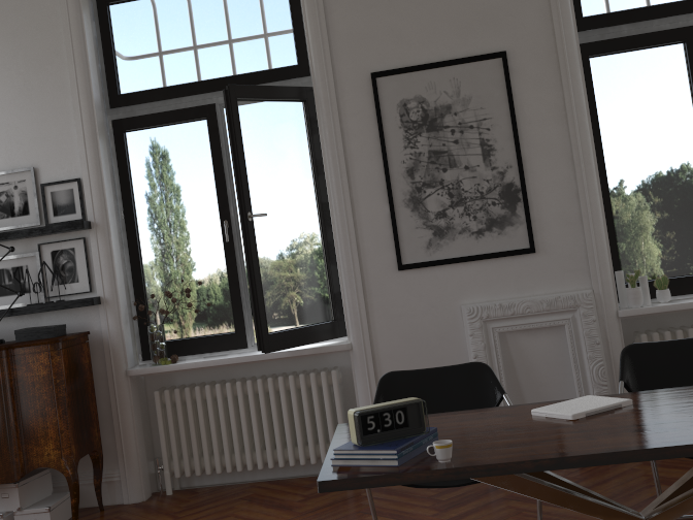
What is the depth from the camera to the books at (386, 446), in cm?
328.7
